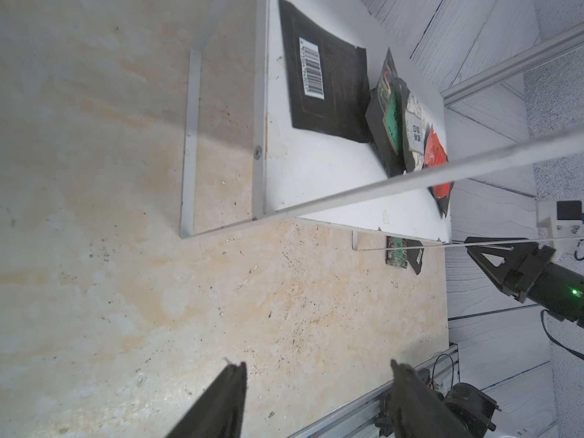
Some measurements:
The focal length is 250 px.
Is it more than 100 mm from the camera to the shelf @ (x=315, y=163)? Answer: Yes
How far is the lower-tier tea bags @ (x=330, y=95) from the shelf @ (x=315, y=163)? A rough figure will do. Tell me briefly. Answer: About 51 mm apart.
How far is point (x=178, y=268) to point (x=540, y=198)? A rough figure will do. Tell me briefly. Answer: Estimated: 835 mm.
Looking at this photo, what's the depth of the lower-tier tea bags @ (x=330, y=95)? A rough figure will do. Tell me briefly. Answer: Maybe 180 mm.
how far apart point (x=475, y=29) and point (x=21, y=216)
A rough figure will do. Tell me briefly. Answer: Close to 861 mm.
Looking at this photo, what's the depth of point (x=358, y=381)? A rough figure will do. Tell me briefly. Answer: About 405 mm.
